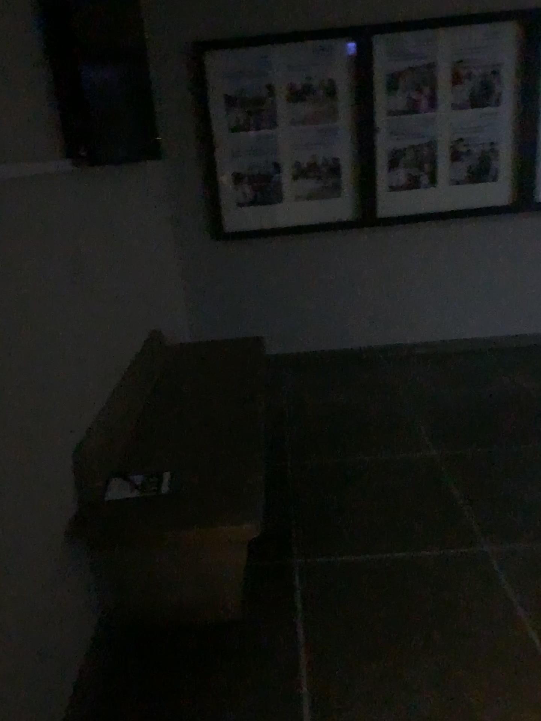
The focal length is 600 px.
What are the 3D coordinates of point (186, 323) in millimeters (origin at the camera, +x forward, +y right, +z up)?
(3980, -554, 191)

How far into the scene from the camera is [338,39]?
344 cm

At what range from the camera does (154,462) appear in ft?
6.47

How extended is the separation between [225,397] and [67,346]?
75 centimetres

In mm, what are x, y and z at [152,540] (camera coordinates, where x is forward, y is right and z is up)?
(1649, -323, -519)

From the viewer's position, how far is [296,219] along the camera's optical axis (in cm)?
379

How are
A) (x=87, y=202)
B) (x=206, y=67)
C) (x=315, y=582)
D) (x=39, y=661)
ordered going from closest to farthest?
(x=39, y=661) → (x=315, y=582) → (x=87, y=202) → (x=206, y=67)

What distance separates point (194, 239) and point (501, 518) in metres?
2.47

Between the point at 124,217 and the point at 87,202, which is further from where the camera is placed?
the point at 124,217

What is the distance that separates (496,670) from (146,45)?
344 centimetres

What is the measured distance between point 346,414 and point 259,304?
1.10 meters

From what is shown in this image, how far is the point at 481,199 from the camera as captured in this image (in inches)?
148

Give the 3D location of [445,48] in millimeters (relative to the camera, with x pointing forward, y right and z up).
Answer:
(3480, 1024, 1774)

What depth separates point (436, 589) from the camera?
1.95 m

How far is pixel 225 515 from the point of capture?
5.45 ft

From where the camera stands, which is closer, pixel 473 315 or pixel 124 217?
pixel 124 217

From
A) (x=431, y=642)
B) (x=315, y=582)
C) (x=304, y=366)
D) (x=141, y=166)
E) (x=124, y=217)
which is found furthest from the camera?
(x=304, y=366)

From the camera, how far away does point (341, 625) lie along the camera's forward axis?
6.03 ft

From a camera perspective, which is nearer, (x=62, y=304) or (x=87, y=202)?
(x=62, y=304)

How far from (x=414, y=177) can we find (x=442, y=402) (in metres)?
1.44

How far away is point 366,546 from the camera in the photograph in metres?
2.18

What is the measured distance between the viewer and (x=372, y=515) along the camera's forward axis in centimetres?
236

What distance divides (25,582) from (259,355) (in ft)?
5.58
